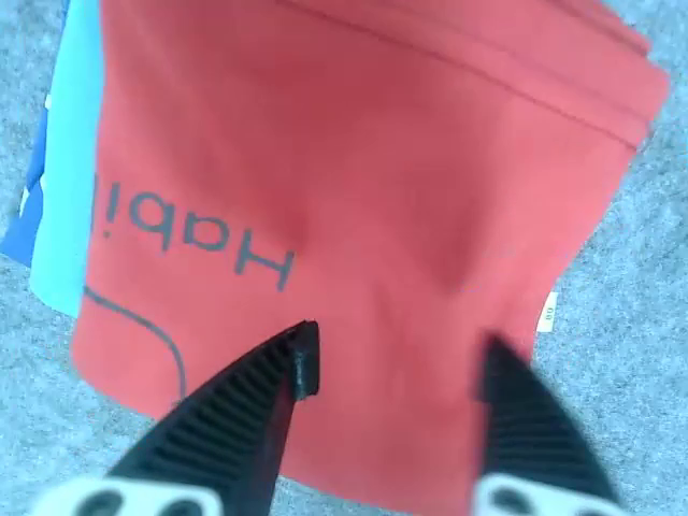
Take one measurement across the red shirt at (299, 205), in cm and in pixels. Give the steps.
Actual size ≈ 18.0 cm
Endpoints: (49, 142), (561, 272)
Size in the image = √((561 - 49)² + (272 - 142)²) = 528 px
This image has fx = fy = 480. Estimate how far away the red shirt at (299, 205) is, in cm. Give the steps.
Distance = focal length · actual size / size in the image = 480 · 18.0 / 528 = 16.4 cm
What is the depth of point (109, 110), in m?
0.149
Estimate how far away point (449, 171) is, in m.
0.155
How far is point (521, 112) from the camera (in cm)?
15.0
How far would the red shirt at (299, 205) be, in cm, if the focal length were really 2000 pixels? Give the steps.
Distance = focal length · actual size / size in the image = 2000 · 18.0 / 528 = 68.2 cm
